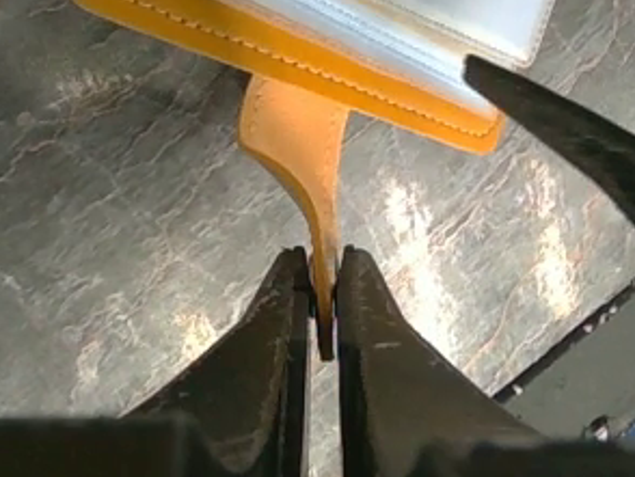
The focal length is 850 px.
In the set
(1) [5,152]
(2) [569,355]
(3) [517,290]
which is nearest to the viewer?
(1) [5,152]

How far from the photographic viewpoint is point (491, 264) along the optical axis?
0.727 feet

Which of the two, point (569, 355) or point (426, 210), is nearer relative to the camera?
point (426, 210)

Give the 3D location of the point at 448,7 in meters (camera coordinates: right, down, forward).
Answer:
(0.026, -0.046, 0.164)

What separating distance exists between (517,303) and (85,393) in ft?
0.403

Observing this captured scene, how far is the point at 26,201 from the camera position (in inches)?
5.53

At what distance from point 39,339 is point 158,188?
34 mm

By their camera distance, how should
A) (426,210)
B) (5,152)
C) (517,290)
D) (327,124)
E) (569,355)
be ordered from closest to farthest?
(5,152), (327,124), (426,210), (517,290), (569,355)

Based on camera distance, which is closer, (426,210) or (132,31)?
(132,31)

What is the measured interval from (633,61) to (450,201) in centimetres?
7.2

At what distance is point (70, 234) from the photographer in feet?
0.484

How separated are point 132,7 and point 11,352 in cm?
6.4

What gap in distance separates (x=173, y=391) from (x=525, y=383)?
0.594 feet

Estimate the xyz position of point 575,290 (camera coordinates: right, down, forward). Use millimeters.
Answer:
(76, 15, 251)

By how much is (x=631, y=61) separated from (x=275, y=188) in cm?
11.7

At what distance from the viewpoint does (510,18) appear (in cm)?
17.4

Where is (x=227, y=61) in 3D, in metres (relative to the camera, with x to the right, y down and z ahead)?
(-0.015, -0.031, 0.144)

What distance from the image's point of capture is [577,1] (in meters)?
0.204

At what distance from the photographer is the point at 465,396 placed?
0.087 meters

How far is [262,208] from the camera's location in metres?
0.170

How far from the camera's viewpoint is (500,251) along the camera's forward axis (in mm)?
222

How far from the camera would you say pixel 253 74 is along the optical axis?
0.154m

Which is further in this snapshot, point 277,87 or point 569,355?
point 569,355
